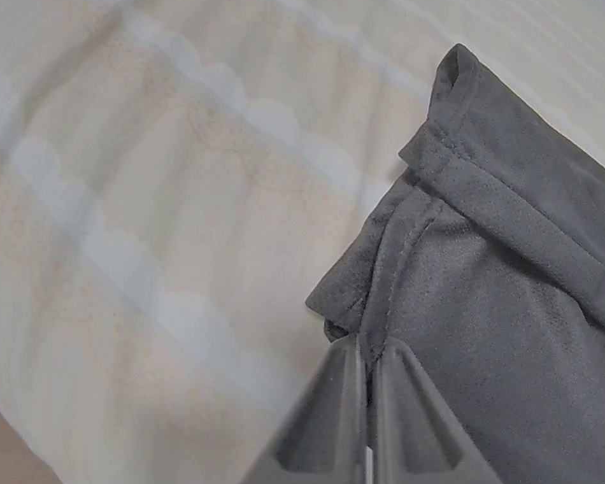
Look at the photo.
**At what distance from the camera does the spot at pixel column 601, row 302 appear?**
117 mm

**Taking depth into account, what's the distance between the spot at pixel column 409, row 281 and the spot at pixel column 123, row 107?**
123 mm

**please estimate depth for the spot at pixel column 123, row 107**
115 mm

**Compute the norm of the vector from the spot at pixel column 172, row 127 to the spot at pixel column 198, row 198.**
32 mm

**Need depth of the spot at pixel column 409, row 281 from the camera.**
109 mm

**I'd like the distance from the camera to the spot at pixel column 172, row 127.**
119 mm

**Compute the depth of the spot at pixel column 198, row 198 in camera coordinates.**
113 mm

